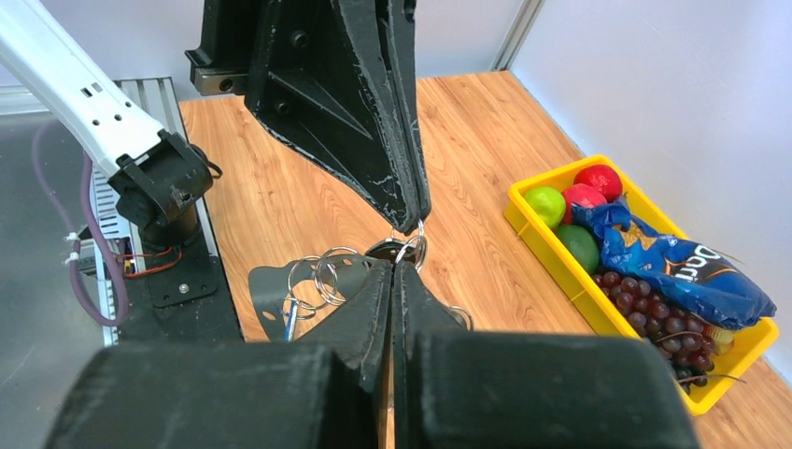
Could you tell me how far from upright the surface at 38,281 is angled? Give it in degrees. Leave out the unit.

90

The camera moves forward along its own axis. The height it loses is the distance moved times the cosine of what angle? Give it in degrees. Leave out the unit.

38

